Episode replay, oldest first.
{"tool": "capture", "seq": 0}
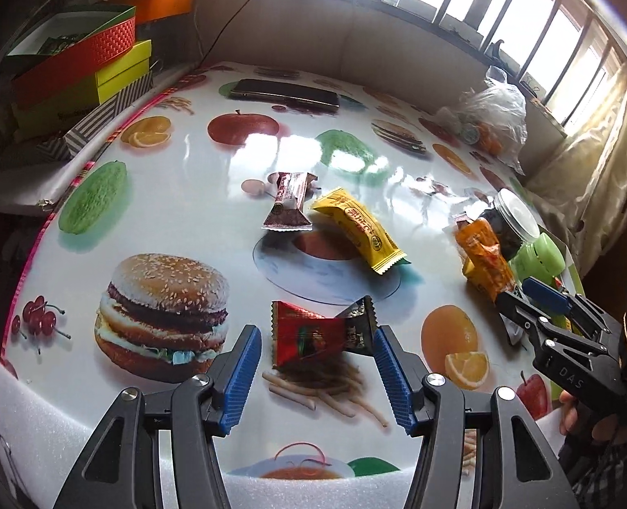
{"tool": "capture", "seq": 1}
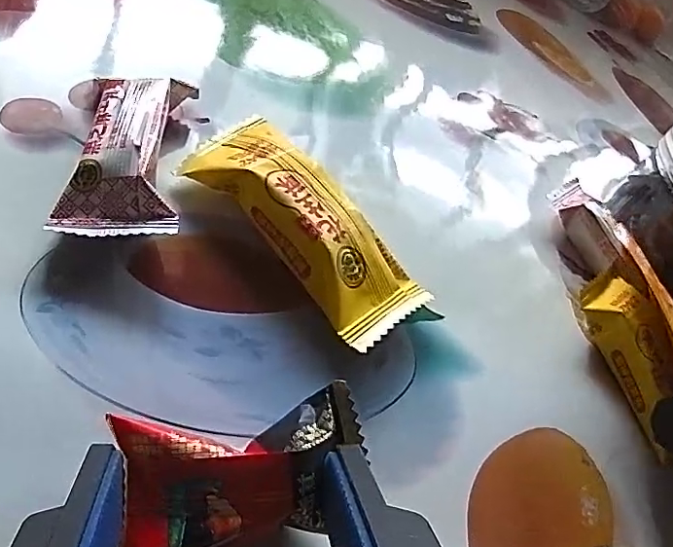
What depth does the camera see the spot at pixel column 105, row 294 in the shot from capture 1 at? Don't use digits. one hundred forty-seven millimetres
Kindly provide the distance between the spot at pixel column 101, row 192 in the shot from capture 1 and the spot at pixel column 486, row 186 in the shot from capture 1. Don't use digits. one hundred fifty-seven millimetres
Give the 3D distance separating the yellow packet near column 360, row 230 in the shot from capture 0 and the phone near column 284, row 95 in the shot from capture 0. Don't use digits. two hundred sixty-seven millimetres
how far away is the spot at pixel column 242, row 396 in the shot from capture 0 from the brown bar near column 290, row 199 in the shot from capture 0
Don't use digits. one hundred thirty-seven millimetres
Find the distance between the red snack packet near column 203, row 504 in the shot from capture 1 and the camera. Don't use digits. one hundred thirteen millimetres
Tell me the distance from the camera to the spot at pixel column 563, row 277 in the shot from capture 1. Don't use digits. two hundred thirty-three millimetres
